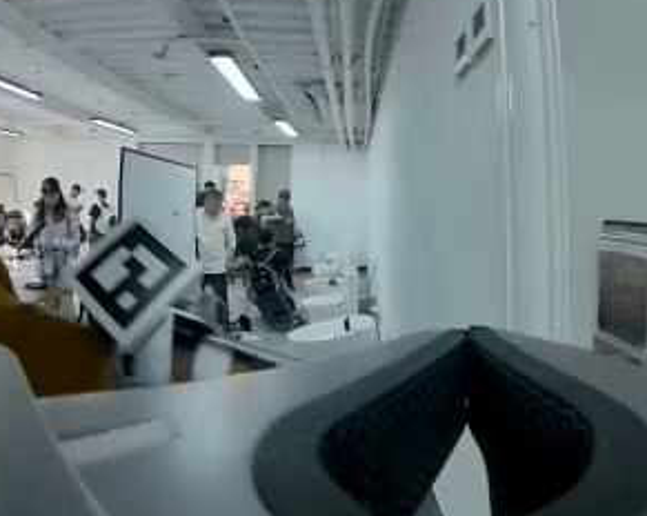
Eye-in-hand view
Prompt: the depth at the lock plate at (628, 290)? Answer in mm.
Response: 201

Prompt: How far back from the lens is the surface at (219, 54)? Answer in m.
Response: 2.450

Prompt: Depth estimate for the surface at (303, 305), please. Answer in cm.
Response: 355.2

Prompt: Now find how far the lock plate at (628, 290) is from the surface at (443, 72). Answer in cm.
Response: 74.1

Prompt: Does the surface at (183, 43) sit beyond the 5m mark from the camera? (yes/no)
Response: no

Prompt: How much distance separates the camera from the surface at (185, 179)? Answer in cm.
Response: 252.8

